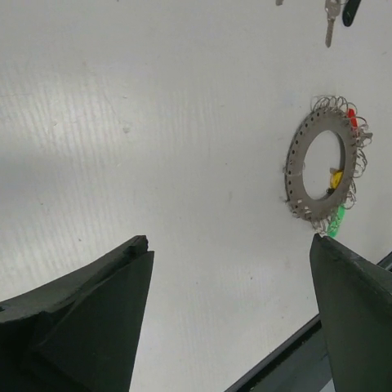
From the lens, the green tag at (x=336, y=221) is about 19 inches away.
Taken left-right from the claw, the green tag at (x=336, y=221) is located 5 inches to the right.
